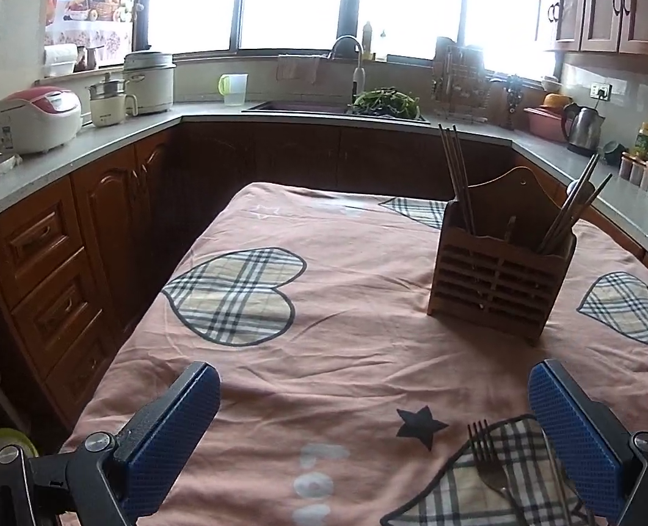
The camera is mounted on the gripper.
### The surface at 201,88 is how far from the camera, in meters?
Looks like 1.948 m.

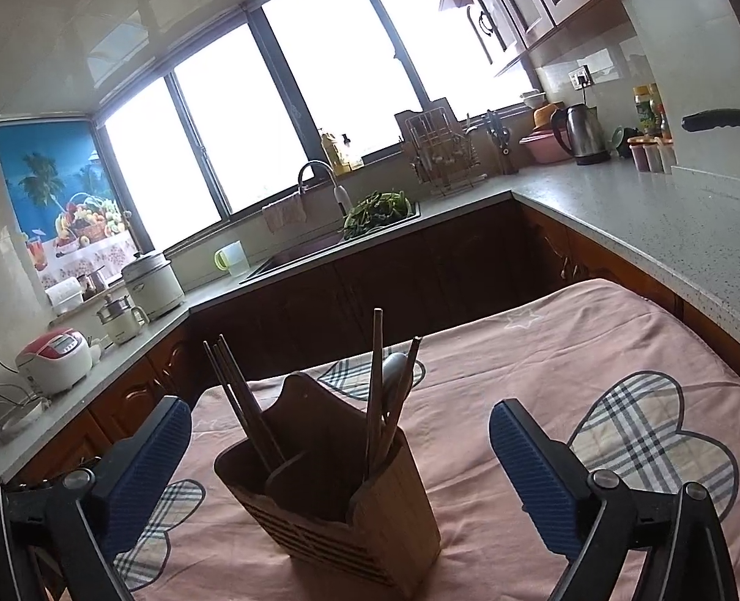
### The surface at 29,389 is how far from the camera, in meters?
Looks like 0.990 m.

